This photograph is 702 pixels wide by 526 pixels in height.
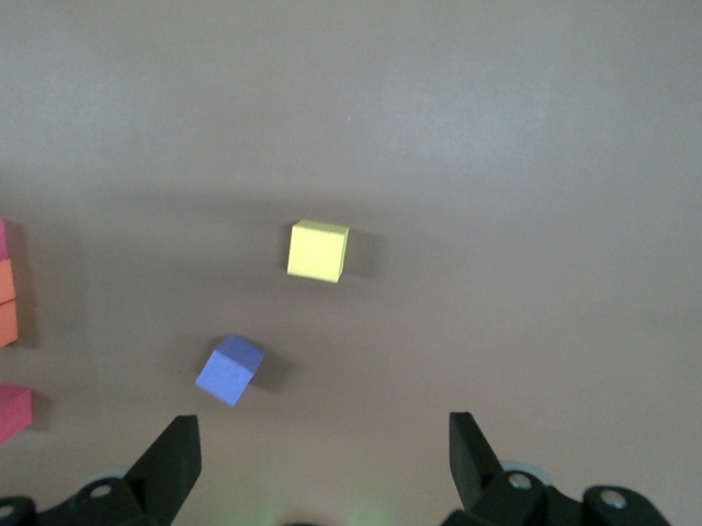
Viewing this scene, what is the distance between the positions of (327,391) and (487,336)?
0.241 m

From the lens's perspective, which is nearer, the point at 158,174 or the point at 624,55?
the point at 624,55

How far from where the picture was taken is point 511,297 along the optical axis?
22.28 inches

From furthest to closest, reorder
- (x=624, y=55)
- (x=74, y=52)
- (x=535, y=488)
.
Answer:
(x=74, y=52), (x=624, y=55), (x=535, y=488)

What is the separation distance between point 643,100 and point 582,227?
16.1cm

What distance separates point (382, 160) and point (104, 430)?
597mm

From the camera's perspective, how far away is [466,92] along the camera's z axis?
51.0cm

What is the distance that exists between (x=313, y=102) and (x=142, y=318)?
15.35 inches

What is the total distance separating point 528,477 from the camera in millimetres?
104

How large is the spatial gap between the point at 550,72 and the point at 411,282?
303 mm

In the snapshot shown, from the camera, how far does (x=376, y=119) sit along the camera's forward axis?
0.525 m

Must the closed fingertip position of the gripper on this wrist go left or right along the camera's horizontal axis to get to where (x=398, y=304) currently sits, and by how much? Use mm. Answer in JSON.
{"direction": "right", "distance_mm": 72}

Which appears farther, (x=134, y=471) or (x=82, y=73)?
(x=82, y=73)

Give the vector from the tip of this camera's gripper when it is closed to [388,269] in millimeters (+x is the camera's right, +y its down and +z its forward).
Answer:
(58, -54, 405)

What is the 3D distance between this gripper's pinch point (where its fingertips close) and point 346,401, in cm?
47.9

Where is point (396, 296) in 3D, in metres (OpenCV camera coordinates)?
(0.058, 0.043, 0.577)

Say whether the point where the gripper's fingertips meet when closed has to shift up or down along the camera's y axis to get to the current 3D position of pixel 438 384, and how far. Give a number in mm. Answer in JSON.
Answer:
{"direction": "down", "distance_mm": 110}

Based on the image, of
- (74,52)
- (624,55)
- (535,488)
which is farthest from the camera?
(74,52)

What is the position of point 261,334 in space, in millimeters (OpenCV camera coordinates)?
(-131, 100, 606)

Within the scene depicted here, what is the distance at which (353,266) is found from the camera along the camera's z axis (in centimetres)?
57.2

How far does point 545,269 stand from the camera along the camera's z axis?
0.553 metres

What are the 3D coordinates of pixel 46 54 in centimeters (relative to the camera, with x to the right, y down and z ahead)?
(-39.1, -26.8, 53.6)

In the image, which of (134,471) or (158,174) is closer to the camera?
(134,471)

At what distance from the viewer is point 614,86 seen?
496mm

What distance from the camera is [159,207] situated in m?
0.571

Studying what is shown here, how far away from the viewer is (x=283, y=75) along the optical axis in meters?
0.521

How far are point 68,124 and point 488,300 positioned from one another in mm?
604
